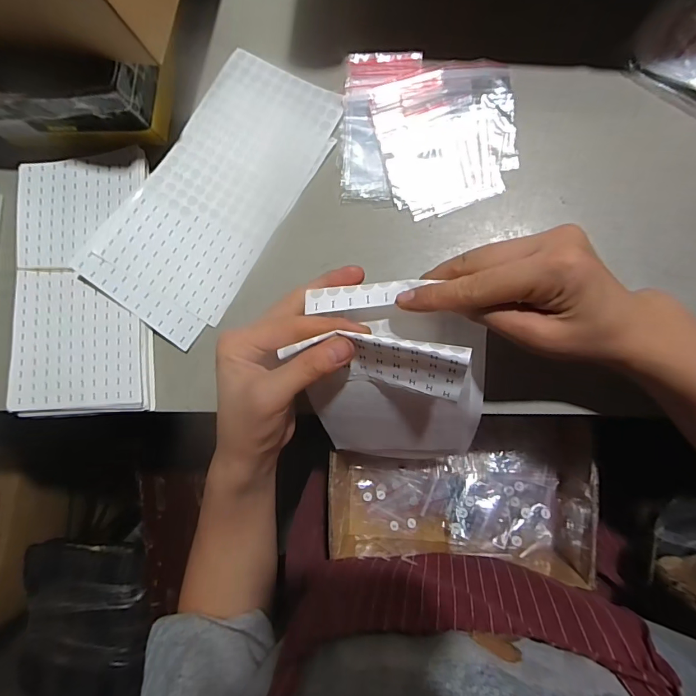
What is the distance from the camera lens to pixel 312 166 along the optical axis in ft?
1.200

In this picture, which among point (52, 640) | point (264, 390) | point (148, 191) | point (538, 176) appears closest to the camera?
point (264, 390)

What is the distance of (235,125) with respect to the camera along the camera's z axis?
1.251 feet

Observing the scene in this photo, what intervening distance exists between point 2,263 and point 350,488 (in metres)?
0.438

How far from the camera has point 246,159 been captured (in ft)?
1.237

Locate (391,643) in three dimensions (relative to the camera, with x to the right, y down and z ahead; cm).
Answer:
(2.7, 18.5, 25.9)

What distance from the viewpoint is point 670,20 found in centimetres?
32.7

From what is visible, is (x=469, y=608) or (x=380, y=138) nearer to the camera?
(x=469, y=608)

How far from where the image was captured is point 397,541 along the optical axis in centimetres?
47.3

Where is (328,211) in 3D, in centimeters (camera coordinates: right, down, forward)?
(-1.7, -12.0, 36.2)

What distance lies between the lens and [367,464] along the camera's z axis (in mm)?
477

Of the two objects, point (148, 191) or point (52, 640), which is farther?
point (52, 640)

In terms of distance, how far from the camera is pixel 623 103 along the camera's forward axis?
1.101 ft

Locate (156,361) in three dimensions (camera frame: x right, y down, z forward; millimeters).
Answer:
(-173, 12, 373)

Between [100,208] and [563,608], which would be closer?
[563,608]

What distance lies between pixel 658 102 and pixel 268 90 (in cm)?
32.9

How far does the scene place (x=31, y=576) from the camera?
0.674 m

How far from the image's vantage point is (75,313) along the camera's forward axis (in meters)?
0.376

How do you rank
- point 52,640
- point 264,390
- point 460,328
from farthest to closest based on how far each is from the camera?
point 52,640
point 460,328
point 264,390

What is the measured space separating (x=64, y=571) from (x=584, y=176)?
90.1cm

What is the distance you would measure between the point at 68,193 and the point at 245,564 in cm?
37.6

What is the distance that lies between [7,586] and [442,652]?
1.061 m

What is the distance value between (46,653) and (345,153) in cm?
84.2
